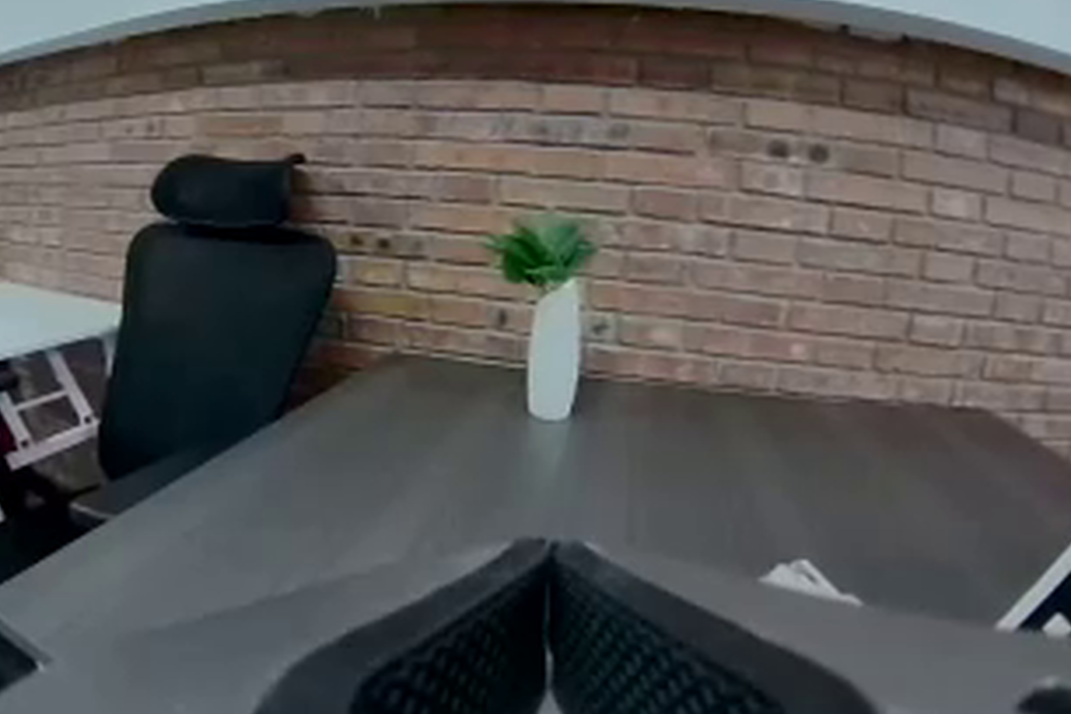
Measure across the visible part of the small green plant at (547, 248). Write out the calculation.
Actual size ≈ 12.8 cm
Edge pixels: (502, 271), (583, 231)
Size in the image = √((583 - 502)² + (271 - 231)²) = 90 px
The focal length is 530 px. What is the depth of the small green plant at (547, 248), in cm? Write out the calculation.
Distance from the camera = focal length · actual size / size in the image = 530 · 12.8 / 90 = 75.4 cm
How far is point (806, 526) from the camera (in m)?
0.504
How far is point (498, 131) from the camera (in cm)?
95.3
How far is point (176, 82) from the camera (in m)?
1.056
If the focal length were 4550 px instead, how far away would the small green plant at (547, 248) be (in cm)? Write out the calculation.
Distance from the camera = focal length · actual size / size in the image = 4550 · 12.8 / 90 = 647.1 cm
